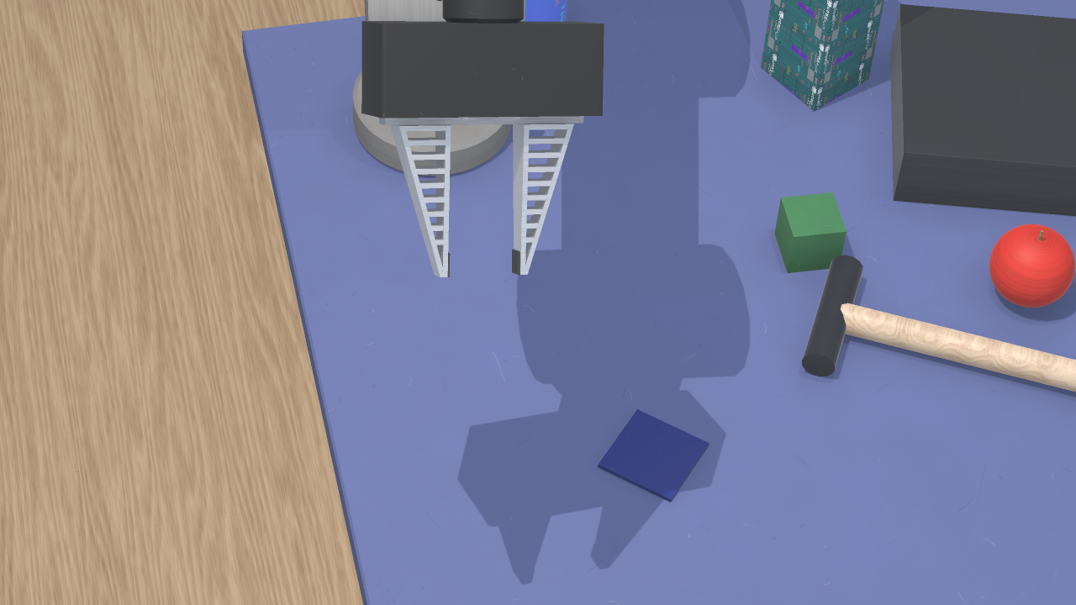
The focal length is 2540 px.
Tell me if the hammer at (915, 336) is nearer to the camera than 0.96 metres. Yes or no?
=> No
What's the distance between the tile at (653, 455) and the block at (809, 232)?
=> 0.24 metres
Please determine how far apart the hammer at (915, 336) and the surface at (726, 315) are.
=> 0.15 metres
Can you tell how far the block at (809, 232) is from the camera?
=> 2.06 metres
